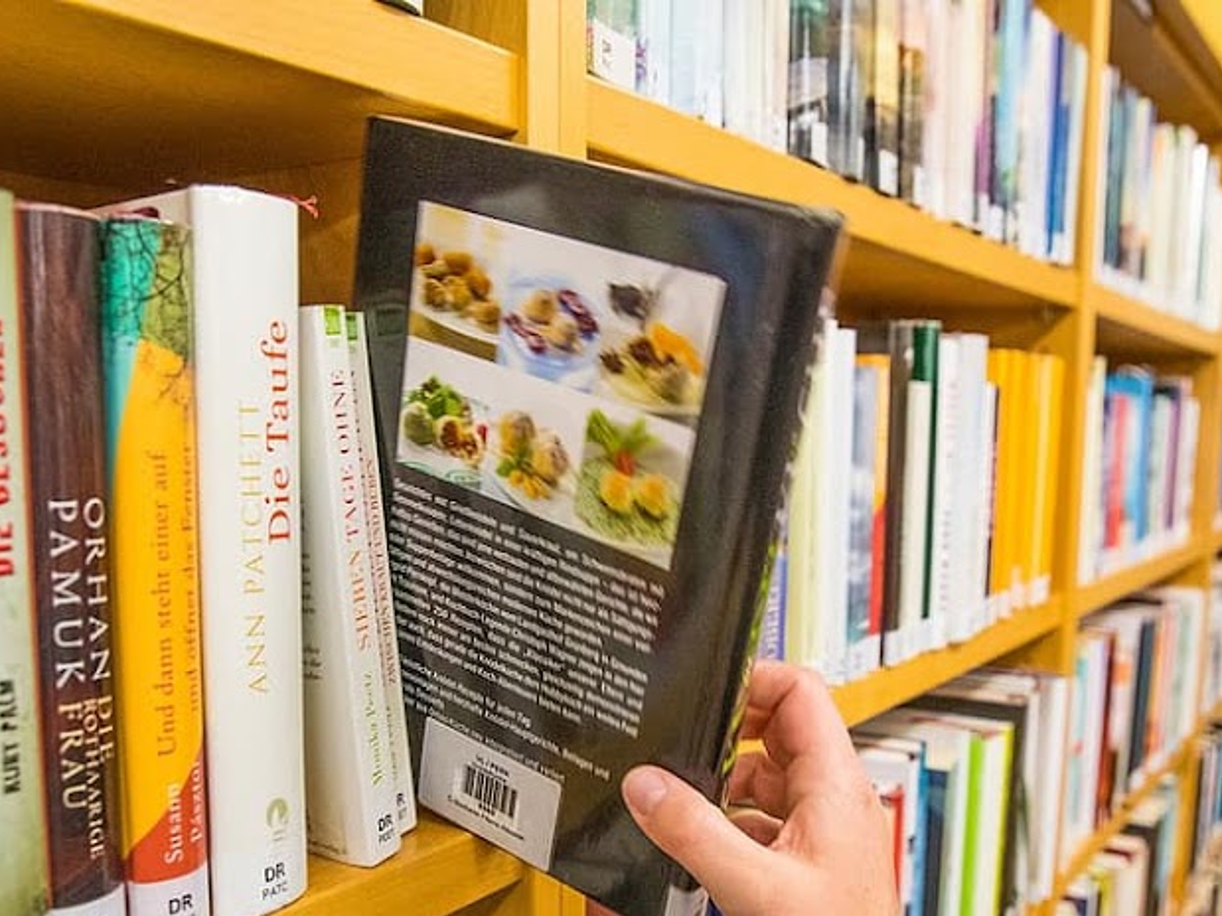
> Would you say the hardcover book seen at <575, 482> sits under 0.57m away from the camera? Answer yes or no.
Yes.
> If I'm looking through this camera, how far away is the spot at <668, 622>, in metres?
0.438
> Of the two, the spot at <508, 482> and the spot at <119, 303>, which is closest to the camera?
spot at <119, 303>
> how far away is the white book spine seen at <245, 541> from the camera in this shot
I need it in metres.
0.424
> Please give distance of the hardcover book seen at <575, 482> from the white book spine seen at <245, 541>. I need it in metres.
0.097
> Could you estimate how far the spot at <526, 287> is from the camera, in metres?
0.447
